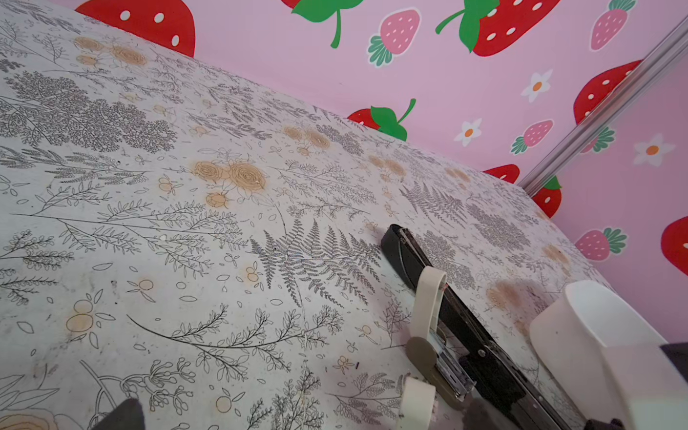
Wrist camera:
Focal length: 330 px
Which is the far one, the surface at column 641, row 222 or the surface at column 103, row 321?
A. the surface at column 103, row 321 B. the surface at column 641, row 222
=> B
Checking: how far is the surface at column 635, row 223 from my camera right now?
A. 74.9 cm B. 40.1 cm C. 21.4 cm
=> A
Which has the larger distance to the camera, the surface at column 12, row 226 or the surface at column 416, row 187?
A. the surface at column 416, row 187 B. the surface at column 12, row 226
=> A
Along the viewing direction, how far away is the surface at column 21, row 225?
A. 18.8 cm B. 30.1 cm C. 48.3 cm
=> A
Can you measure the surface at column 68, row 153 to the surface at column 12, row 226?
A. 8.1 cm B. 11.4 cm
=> A
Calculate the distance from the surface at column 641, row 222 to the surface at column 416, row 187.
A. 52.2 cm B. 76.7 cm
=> A
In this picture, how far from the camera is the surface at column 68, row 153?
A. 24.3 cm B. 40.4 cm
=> A
